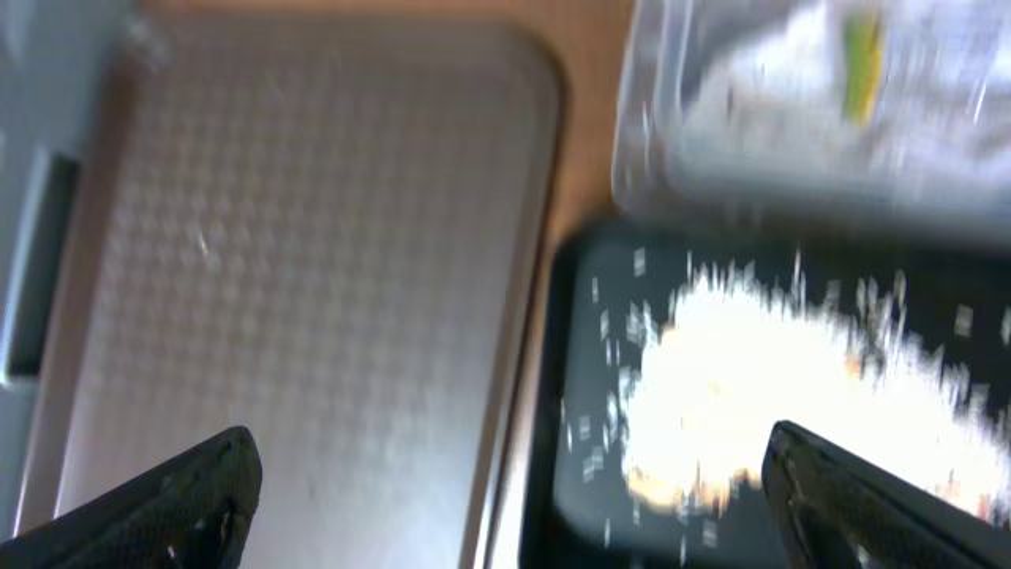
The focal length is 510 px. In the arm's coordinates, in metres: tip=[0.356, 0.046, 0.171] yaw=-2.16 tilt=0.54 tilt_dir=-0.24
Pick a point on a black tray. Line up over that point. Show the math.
Black tray: pixel (956, 278)
Where the gripper would land: (568, 373)
Error right in the picture ≈ 0.179 m
Error up in the picture ≈ 0.049 m
Picture right, in the arm's axes = (cos(yaw), sin(yaw)) = (cos(-2.16), sin(-2.16)) = (-0.556, -0.831)
Picture up, in the arm's axes = (-sin(yaw), cos(yaw)) = (0.831, -0.556)
Move = error right × picture right + error up × picture up = 0.179 × (-0.556, -0.831) + 0.049 × (0.831, -0.556) = (-0.059, -0.176) m
Target = tip + move = (0.356, 0.046) + (-0.059, -0.176) = (0.297, -0.130) m
Length of the move = √((-0.059)² + (-0.176)²) = 0.186 m
Already lined up (within 0.02 m)? 0.186 ≥ 0.02, so no
